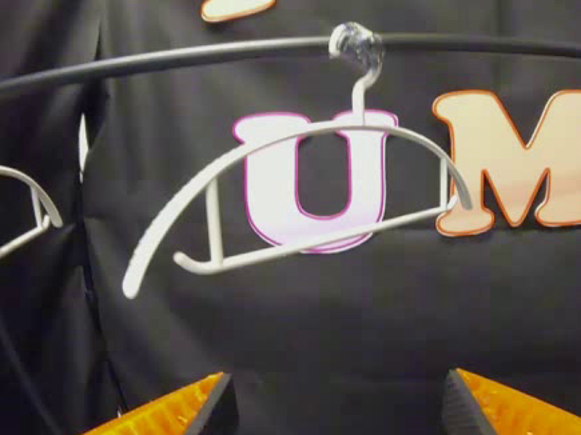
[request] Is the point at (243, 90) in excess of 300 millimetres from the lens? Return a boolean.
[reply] True
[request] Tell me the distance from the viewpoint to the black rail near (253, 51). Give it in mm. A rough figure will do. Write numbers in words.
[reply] Three hundred five millimetres
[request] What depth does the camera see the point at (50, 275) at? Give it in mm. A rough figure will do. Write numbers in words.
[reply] Seven hundred forty-four millimetres
